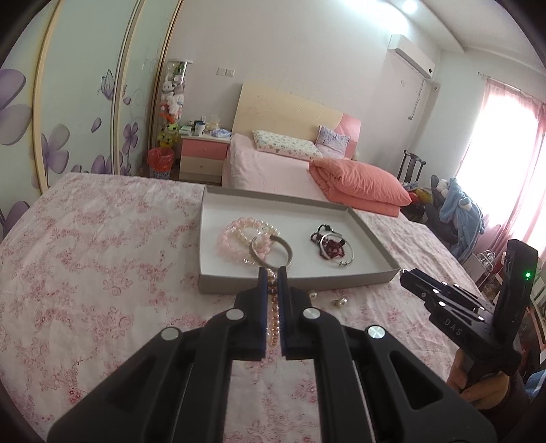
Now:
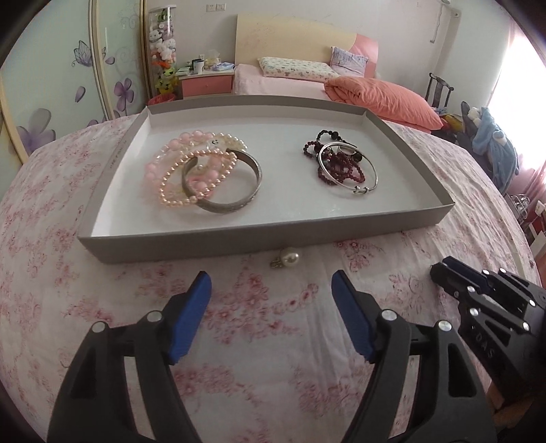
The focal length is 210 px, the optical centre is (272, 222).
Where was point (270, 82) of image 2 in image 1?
[262, 157]
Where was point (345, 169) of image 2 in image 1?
[335, 250]
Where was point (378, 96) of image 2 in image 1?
[356, 179]
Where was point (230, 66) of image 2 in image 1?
[227, 135]
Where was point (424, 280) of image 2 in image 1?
[380, 310]
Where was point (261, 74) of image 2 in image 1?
[254, 147]
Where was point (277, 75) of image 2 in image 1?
[268, 150]
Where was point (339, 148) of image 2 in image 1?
[331, 237]
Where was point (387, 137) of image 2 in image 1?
[361, 227]
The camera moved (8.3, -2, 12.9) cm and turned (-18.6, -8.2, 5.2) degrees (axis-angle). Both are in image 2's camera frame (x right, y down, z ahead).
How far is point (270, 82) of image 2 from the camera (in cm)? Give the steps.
Match in image 1: (262, 157)
Lens distortion: too large to triangulate
Depth by eye ≈ 125.0 cm
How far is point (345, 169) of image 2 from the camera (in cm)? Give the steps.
Match in image 1: (335, 250)
Lens distortion: too large to triangulate
Depth by eye ≈ 19.7 cm
